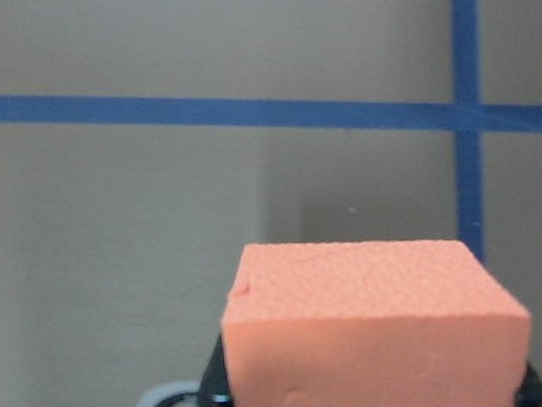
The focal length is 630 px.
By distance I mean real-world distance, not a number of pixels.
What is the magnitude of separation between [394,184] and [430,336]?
0.12 m

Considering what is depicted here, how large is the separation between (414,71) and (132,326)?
139mm

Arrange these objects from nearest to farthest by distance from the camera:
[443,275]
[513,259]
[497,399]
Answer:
[497,399], [443,275], [513,259]

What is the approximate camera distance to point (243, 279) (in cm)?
14.0

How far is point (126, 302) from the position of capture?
23.3 centimetres

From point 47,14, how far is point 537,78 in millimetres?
181

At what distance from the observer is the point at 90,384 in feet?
0.77

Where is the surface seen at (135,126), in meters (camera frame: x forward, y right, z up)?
(0.233, -0.049, 0.028)

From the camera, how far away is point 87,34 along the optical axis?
0.23 m

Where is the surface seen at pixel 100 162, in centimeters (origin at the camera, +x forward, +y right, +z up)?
(23.4, -6.2, 1.5)

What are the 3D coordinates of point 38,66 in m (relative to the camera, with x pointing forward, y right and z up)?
(0.234, -0.085, 0.050)

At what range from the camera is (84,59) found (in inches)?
9.18

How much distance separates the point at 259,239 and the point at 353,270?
89 mm

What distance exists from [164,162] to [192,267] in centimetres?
4.0

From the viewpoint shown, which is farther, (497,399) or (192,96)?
(192,96)

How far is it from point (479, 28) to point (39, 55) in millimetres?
162

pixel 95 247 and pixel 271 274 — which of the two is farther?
pixel 95 247

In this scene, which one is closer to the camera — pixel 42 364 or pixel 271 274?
pixel 271 274

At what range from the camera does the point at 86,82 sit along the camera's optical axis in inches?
9.18

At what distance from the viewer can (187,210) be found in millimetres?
232

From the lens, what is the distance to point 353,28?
0.23m

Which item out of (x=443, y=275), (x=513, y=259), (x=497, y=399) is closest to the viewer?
(x=497, y=399)

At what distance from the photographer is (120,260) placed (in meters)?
0.23
